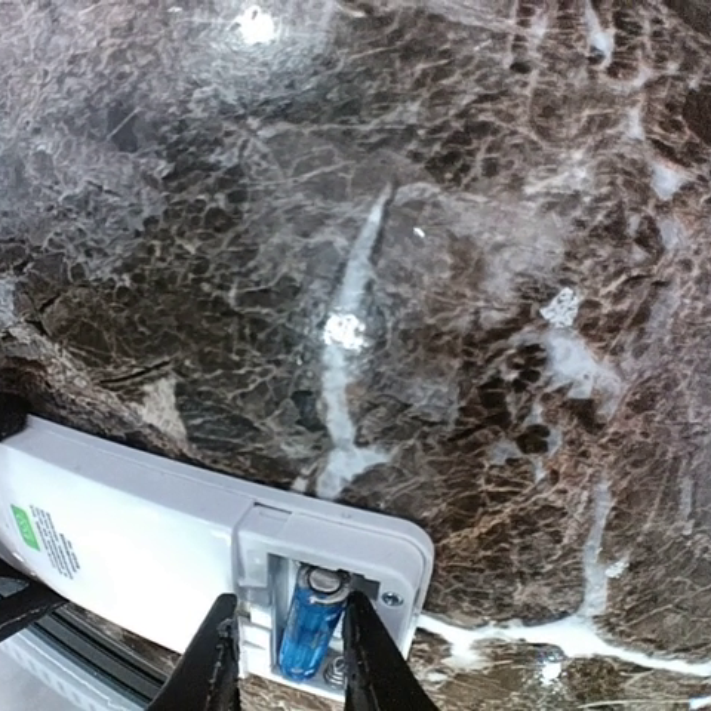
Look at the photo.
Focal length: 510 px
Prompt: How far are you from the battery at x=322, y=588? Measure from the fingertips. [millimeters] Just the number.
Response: 10

